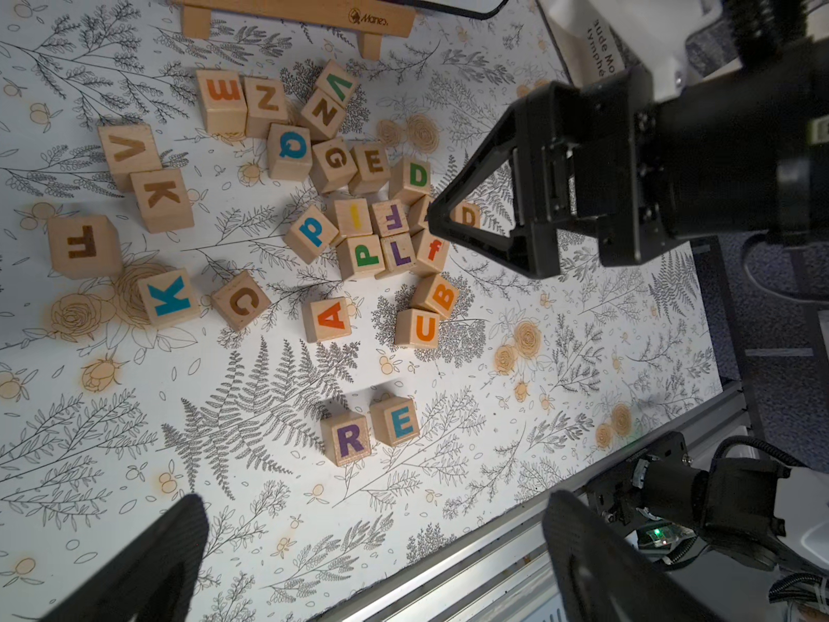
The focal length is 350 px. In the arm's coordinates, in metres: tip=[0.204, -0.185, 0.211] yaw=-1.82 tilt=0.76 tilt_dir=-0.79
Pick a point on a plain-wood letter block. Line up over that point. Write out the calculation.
Plain-wood letter block: at (85, 249)
Going straight down, the gripper lands at: (262, 419)
Gap right in the image ≈ -0.113 m
Gap up in the image ≈ 0.102 m
Image right, in the arm's axes = (cos(yaw), sin(yaw)) = (cos(-1.82), sin(-1.82)) = (-0.247, -0.969)
Image up, in the arm's axes = (-sin(yaw), cos(yaw)) = (0.969, -0.247)
Move = gap right × image right + gap up × image up = -0.113 × (-0.247, -0.969) + 0.102 × (0.969, -0.247) = (0.127, 0.084) m
Target = tip + move = (0.204, -0.185) + (0.127, 0.084) = (0.331, -0.101) m
Length of the move = √(0.127² + 0.084²) = 0.152 m
Lined up before moving (within 0.02 m)? 0.152 ≥ 0.02, so no
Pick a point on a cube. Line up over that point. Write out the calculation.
Cube: at (240, 301)
Going straight down, the gripper lands at: (262, 419)
Gap right in the image ≈ -0.023 m
Gap up in the image ≈ 0.079 m
Image right, in the arm's axes = (cos(yaw), sin(yaw)) = (cos(-1.82), sin(-1.82)) = (-0.247, -0.969)
Image up, in the arm's axes = (-sin(yaw), cos(yaw)) = (0.969, -0.247)
Move = gap right × image right + gap up × image up = -0.023 × (-0.247, -0.969) + 0.079 × (0.969, -0.247) = (0.082, 0.003) m
Target = tip + move = (0.204, -0.185) + (0.082, 0.003) = (0.286, -0.182) m
Length of the move = √(0.082² + 0.003²) = 0.082 m
Lined up before moving (within 0.02 m)? 0.082 ≥ 0.02, so no
